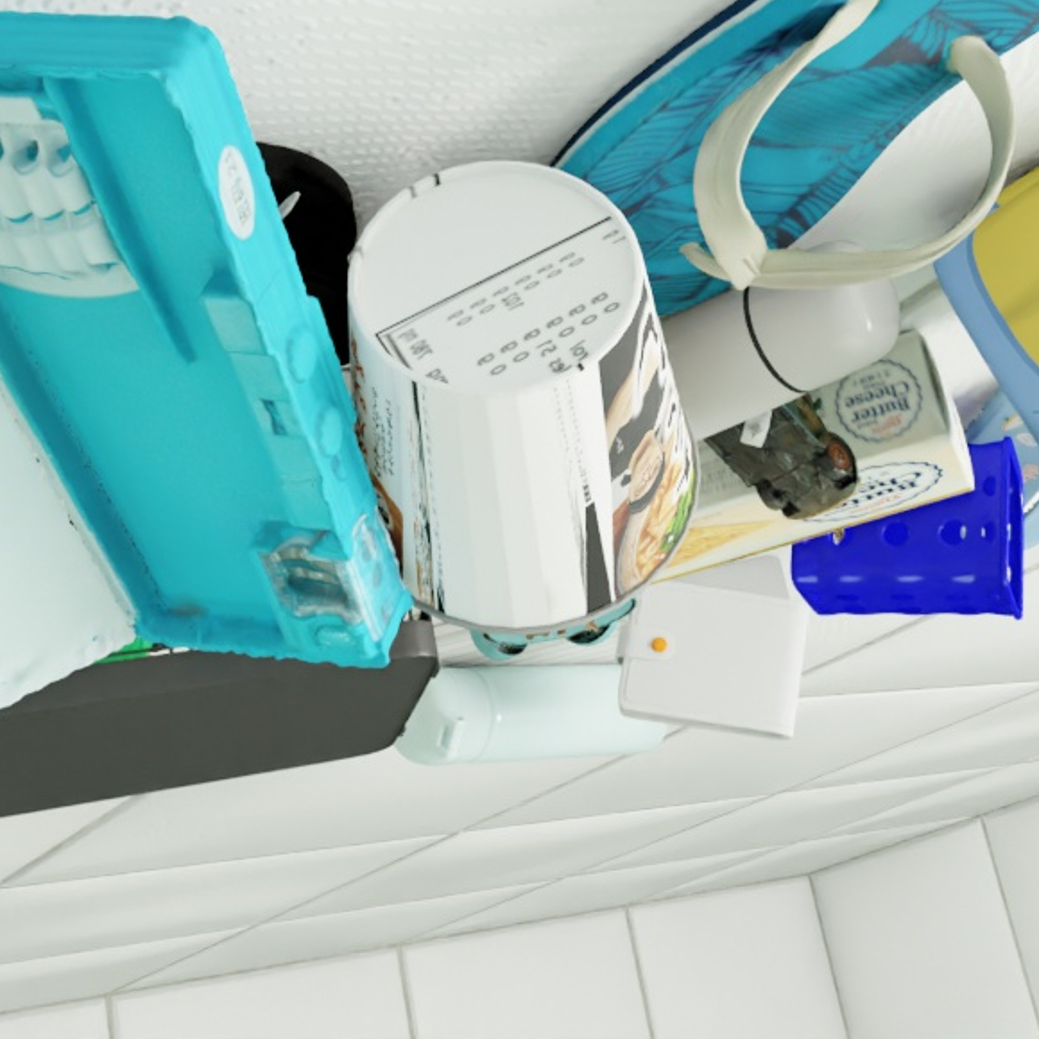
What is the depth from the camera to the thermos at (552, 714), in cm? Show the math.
Edges: (397, 740), (674, 728)
Real size parallel to the image plane ≈ 19.3 cm
Apparent size = √((674 - 397)² + (740 - 728)²) = 277 px
Focal length ≈ 1640 px
Distance from the camera = focal length × real size / apparent size = 1640 × 19.3 / 277 = 114.3 cm
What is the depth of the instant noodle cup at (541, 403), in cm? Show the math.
Edges: (451, 167), (574, 636)
Real size parallel to the image plane ≈ 15.7 cm
Apparent size = √((574 - 451)² + (636 - 167)²) = 485 px
Distance from the camera = focal length × real size / apparent size = 1640 × 15.7 / 485 = 53.1 cm
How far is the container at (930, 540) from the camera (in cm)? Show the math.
Edges: (791, 549), (1023, 547)
Real size parallel to the image plane ≈ 12.5 cm
Apparent size = √((1023 - 791)² + (549 - 547)²) = 232 px
Distance from the camera = focal length × real size / apparent size = 1640 × 12.5 / 232 = 88.4 cm
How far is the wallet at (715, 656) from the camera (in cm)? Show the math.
Edges: (620, 644), (806, 644)
Real size parallel to the image plane ≈ 11.9 cm
Apparent size = 806 - 620 = 186 px
Distance from the camera = focal length × real size / apparent size = 1640 × 11.9 / 186 = 104.9 cm
